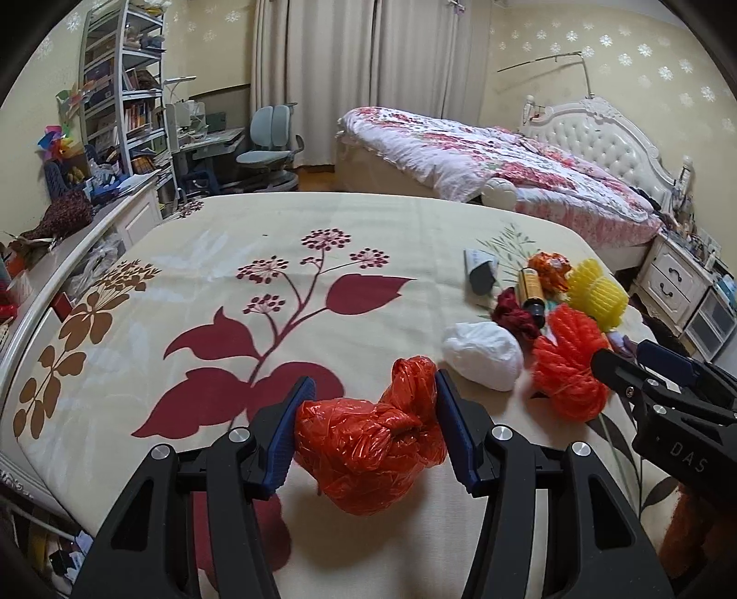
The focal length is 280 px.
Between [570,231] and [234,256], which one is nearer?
[234,256]

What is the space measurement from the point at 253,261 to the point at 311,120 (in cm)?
273.4

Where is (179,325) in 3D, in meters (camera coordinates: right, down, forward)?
(-0.169, 0.014, 0.209)

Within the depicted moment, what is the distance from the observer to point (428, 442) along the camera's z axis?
9.9cm

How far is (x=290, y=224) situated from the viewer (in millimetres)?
356

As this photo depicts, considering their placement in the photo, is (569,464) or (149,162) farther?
(149,162)

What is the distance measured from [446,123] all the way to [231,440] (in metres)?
2.48

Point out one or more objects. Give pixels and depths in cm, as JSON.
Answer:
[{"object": "bed", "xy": [138, 285], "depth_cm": 24.7}]

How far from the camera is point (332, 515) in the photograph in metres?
0.12

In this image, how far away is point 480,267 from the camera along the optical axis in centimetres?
23.8

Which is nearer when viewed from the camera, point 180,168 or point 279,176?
point 180,168

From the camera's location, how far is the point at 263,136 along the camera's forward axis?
6.595 ft

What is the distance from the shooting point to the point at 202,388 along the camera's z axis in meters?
0.17

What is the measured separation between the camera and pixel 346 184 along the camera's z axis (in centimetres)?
200.8

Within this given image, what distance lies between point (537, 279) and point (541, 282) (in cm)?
2.4

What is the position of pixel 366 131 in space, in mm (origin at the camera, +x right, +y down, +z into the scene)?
(-19, -955, 1302)

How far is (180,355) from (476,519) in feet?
0.77

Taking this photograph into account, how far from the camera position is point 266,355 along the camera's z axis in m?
0.20
